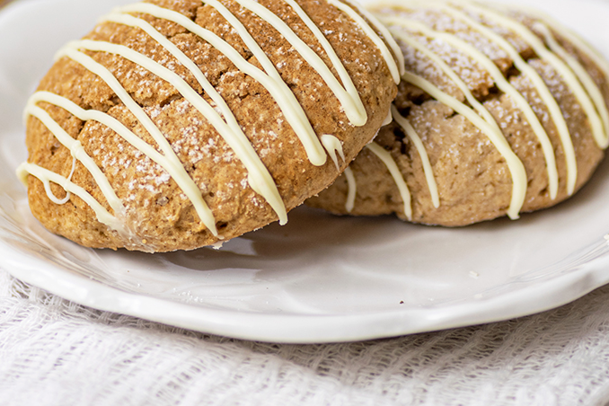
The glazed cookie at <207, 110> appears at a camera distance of 0.261m.
